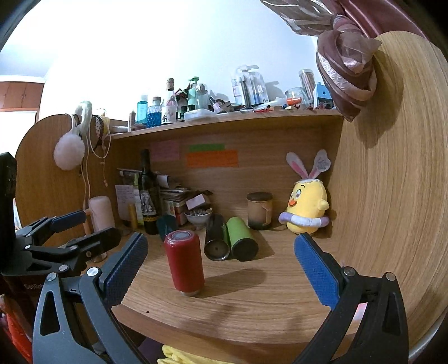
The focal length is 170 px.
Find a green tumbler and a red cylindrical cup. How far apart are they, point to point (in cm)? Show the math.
Green tumbler: at (245, 248), depth ≈ 39.6 cm
Red cylindrical cup: at (182, 245), depth ≈ 26.0 cm
Gap in the image plane ≈ 13.1 cm
Depth gap = 39.6 - 26.0 = 13.6 cm
Total distance = sqrt(gap in the image plane^2 + depth gap^2) = sqrt(13.1^2 + 13.6^2) = 18.9 cm
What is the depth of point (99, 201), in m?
0.45
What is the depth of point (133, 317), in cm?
21.9
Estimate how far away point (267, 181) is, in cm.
62.6
